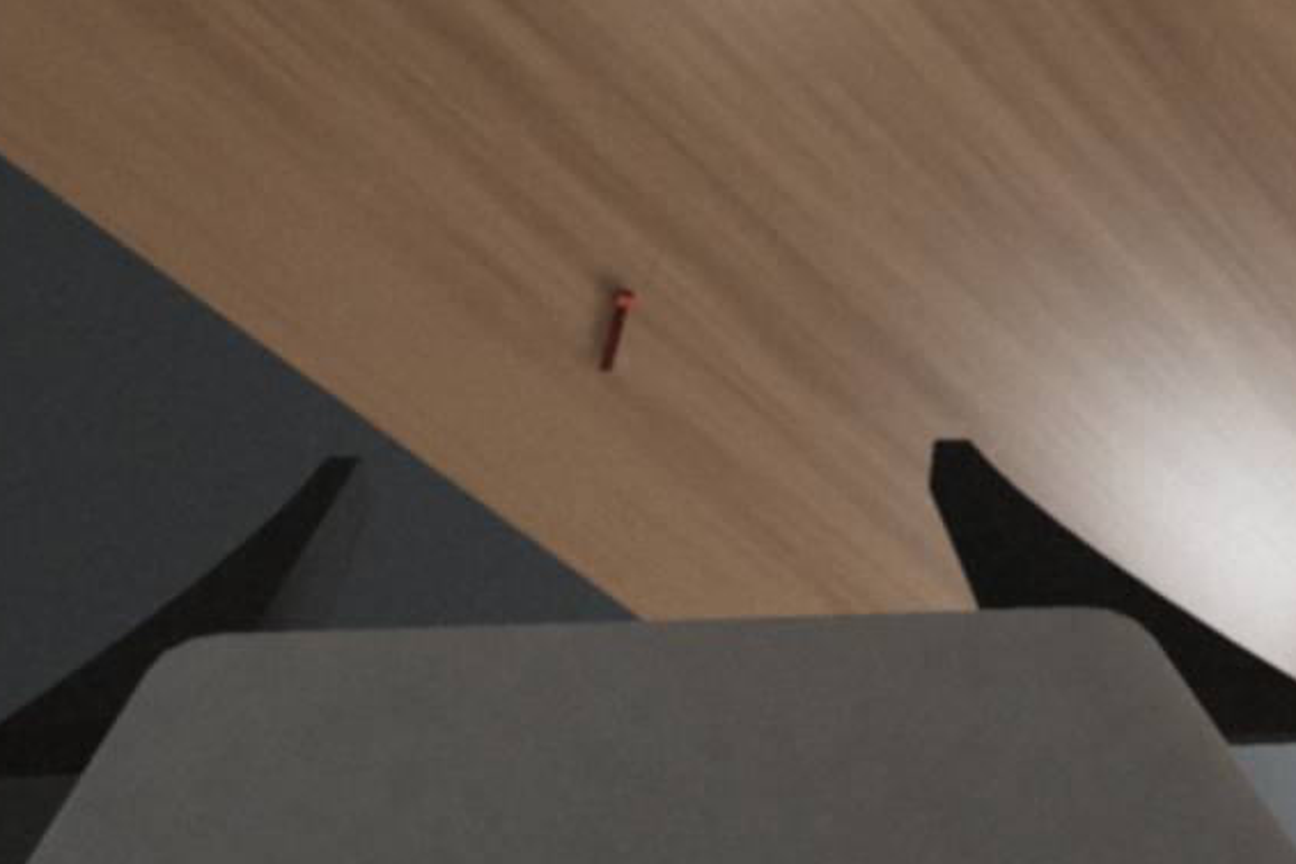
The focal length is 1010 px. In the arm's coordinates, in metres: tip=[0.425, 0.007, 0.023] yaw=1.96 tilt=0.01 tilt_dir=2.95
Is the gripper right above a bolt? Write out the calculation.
Bolt: at (615, 328)
Spot straight below the gripper: (641, 233)
Error right in the picture ~ -0.006 m
Error up in the picture ~ -0.021 m
Picture right, in the arm's axes = (cos(yaw), sin(yaw)) = (cos(1.96), sin(1.96)) = (-0.379, 0.925)
Picture up, in the arm's axes = (-sin(yaw), cos(yaw)) = (-0.925, -0.379)
Move = error right * picture right + error up * picture up = -0.006 * (-0.379, 0.925) + (-0.021) * (-0.925, -0.379) = (0.022, 0.002) m
Goal = tip + move = (0.425, 0.007) + (0.022, 0.002) = (0.447, 0.009) m
Distance to move = sqrt(0.022**2 + 0.002**2) = 0.022 m
Lined up (within 0.02 m)? 0.022 >= 0.02, so no
